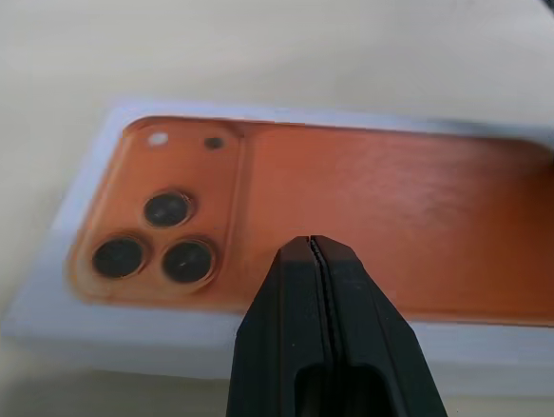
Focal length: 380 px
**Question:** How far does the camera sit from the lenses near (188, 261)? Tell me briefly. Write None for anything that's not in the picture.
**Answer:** The lenses near (188, 261) sits about 103 millimetres away.

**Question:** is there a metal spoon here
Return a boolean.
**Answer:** False

